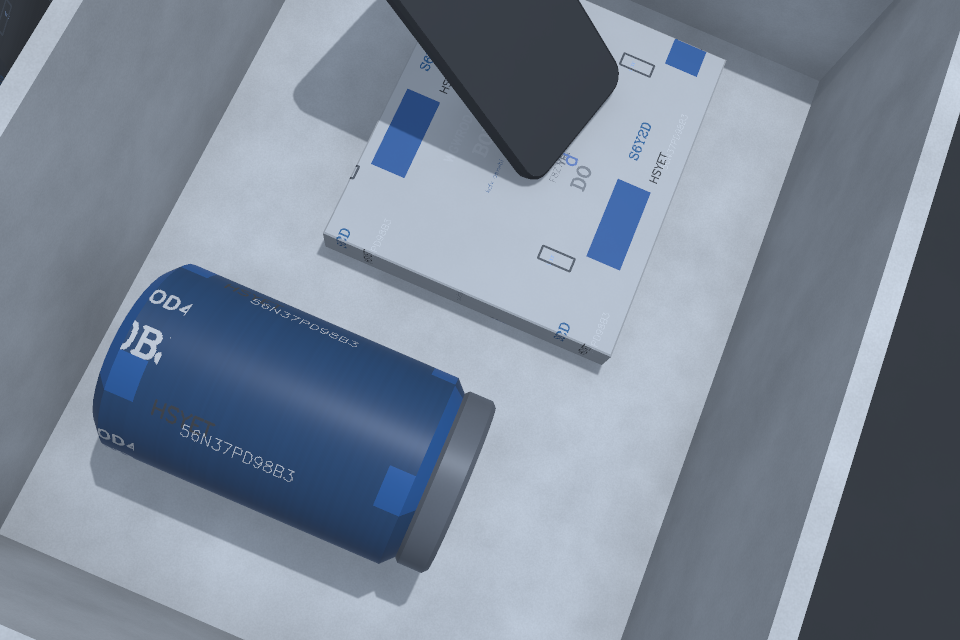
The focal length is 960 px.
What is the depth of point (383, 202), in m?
0.47
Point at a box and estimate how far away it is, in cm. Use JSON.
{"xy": [516, 227], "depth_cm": 46.8}
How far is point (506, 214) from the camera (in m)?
0.47
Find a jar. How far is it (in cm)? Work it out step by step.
Pixel: (290, 416)
Endpoints: (113, 340), (464, 490)
Span in the image = sqrt((464 - 113)^2 + (490 - 340)^2) = 382 px
Real span ≈ 15.0 cm
Distance = focal length * real span / span in the image = 960 * 15.0 / 382 = 37.7 cm
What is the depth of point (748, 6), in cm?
49.5
